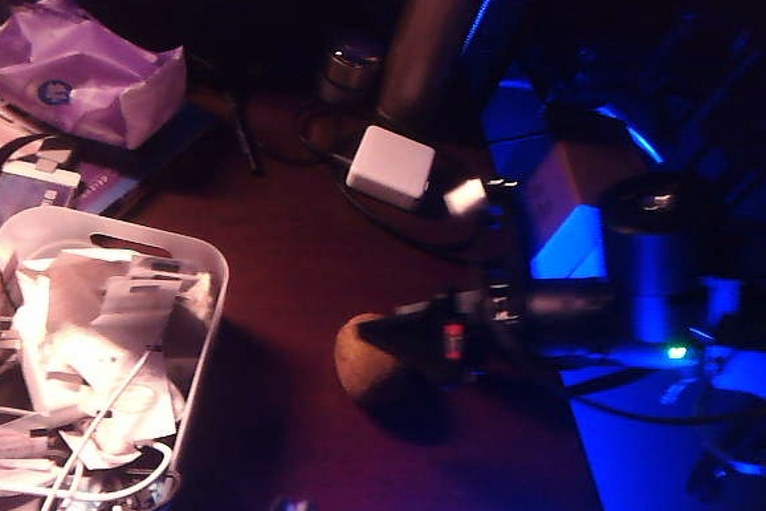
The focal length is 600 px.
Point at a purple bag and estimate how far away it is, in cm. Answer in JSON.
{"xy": [84, 76], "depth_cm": 50.7}
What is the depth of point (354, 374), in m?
0.462
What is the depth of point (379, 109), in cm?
68.6
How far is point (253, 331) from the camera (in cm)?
50.2
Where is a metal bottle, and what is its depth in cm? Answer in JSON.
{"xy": [428, 29], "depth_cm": 59.4}
